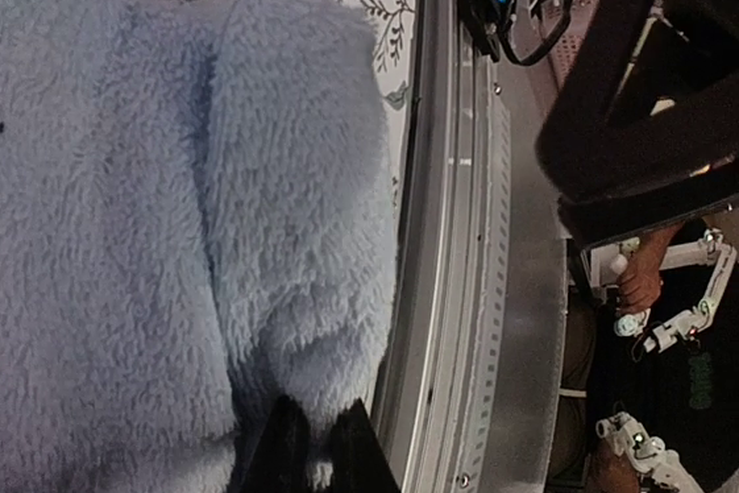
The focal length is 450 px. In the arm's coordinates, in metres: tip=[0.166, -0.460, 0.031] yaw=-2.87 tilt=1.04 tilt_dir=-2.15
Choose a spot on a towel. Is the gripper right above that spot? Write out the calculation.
Towel: pixel (146, 226)
Where the gripper would land: (266, 398)
Gap right in the image ≈ -0.036 m
Gap up in the image ≈ 0.042 m
Image right, in the arm's axes = (cos(yaw), sin(yaw)) = (cos(-2.87), sin(-2.87)) = (-0.963, -0.268)
Image up, in the arm's axes = (-sin(yaw), cos(yaw)) = (0.268, -0.963)
Move = gap right × image right + gap up × image up = -0.036 × (-0.963, -0.268) + 0.042 × (0.268, -0.963) = (0.046, -0.031) m
Goal = tip + move = (0.166, -0.460) + (0.046, -0.031) = (0.212, -0.491) m
Distance to move = √(0.046² + (-0.031)²) = 0.055 m
Lined up (within 0.02 m)? 0.055 ≥ 0.02, so no
